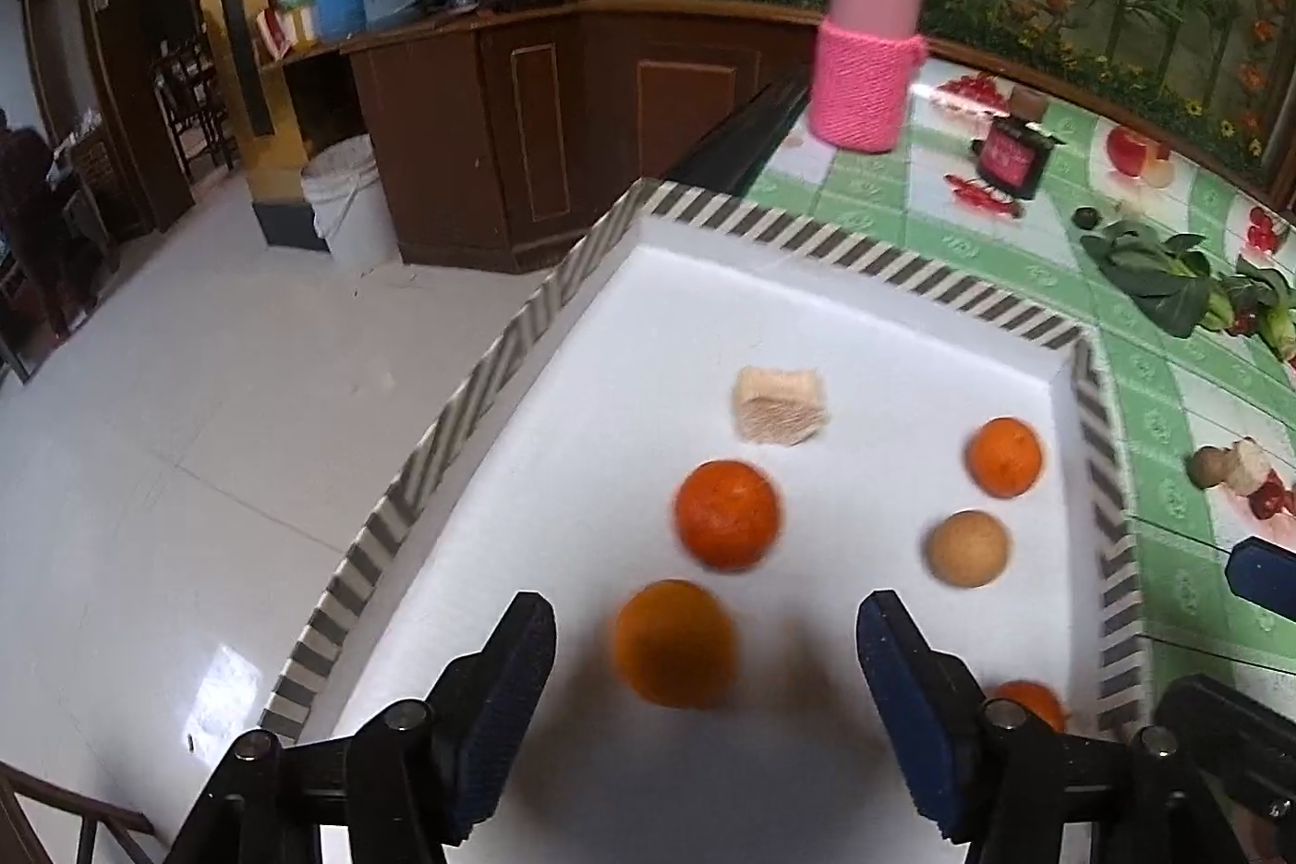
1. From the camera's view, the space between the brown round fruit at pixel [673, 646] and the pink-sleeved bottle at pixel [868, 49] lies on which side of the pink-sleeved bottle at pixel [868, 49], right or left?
left
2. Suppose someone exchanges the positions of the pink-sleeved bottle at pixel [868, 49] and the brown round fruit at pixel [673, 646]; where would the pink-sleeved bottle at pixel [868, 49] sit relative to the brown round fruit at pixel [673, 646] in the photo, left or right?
left
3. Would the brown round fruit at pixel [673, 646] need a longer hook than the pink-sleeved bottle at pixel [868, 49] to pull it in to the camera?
no
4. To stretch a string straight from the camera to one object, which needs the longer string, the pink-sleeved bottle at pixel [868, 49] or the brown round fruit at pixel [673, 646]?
the pink-sleeved bottle
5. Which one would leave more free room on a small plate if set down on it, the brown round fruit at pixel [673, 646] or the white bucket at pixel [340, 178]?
the brown round fruit
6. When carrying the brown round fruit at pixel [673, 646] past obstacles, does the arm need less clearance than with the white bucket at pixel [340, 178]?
yes
